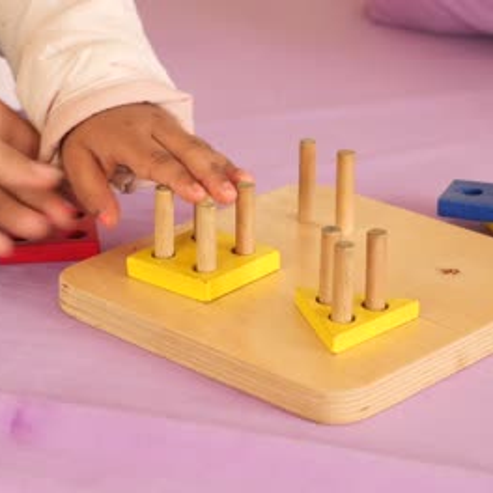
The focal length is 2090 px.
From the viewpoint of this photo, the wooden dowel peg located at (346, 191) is 1.08 m away.
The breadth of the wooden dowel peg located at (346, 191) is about 0.01 m.
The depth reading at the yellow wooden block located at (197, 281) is 1.02 m.
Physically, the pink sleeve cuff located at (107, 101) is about 0.08 m in length.
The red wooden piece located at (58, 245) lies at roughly 1.10 m from the camera.
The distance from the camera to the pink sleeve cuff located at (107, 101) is 1.13 m.
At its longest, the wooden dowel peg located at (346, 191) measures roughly 0.04 m.
